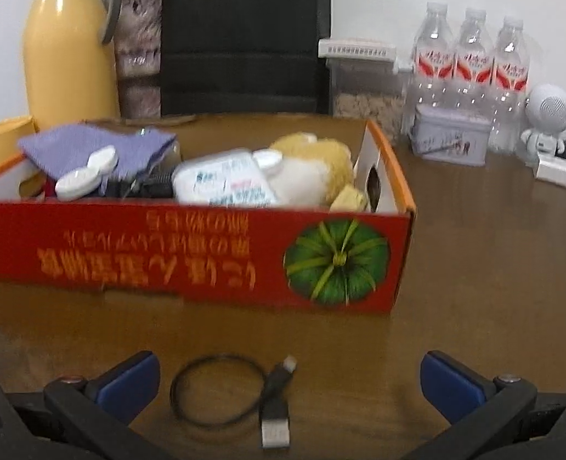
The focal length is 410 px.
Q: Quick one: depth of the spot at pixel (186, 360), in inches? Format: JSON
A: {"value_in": 8.1}
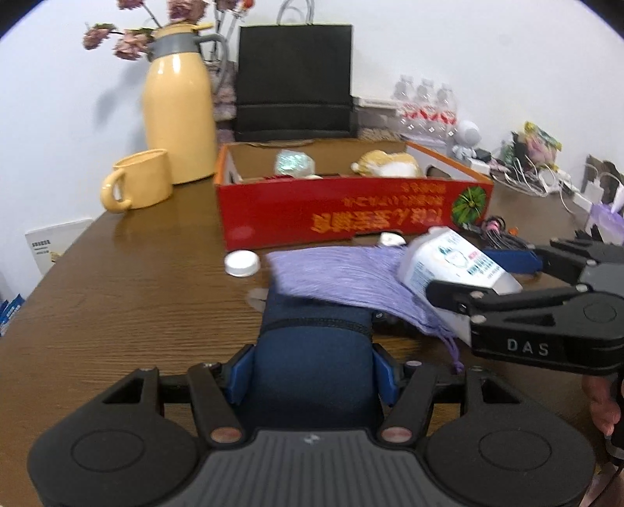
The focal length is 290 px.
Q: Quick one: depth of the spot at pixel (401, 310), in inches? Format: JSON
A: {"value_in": 6.9}
